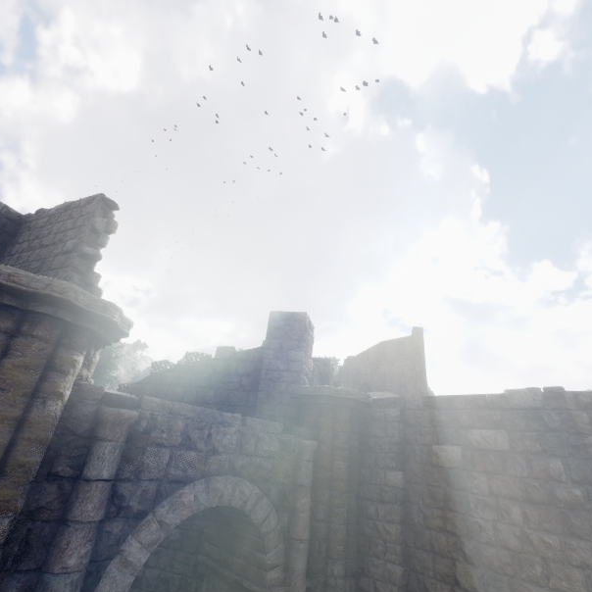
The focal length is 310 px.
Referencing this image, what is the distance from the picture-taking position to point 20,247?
9045mm

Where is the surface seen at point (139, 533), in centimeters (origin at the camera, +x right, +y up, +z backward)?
(-239, -365, -477)

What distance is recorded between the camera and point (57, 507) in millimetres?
4167

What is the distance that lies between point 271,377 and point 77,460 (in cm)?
574

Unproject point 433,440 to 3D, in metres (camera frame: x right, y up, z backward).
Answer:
(3.28, -3.47, -7.41)

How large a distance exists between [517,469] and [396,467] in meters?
2.48

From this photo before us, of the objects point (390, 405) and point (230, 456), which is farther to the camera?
point (390, 405)

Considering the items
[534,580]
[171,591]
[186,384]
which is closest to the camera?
[534,580]

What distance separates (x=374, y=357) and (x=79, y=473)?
133ft

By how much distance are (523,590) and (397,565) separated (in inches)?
90.3

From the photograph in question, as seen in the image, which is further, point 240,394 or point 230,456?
point 240,394

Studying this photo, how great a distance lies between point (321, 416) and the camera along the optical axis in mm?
8285

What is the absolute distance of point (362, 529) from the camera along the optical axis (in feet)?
24.5

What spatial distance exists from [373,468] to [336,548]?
6.27 ft

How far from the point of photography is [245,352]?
10603mm

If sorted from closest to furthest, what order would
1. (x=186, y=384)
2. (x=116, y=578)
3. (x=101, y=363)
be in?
(x=116, y=578), (x=186, y=384), (x=101, y=363)

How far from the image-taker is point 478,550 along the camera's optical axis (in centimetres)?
600

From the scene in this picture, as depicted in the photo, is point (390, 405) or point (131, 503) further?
point (390, 405)

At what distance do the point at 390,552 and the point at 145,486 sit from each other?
5.49m

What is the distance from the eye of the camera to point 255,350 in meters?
10.5

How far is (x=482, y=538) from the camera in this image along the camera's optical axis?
6027 mm

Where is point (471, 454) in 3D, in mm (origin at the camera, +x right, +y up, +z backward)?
(3815, -3451, -6734)

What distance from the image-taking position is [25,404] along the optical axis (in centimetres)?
391
